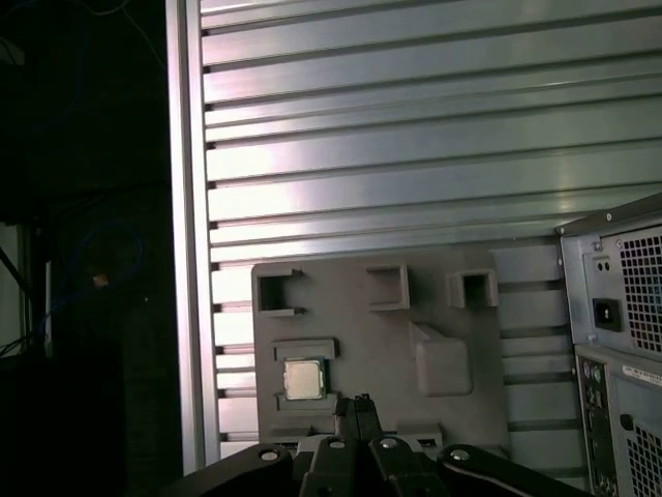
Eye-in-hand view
Depth of the surface at (141, 155) from the viewer in inches? 53 inches
The case wall @ (621, 312) — depth in inches? 12 inches
camera to the surface at (322, 466) longer than camera to the cpu @ (302, 380)? Return a boolean. false
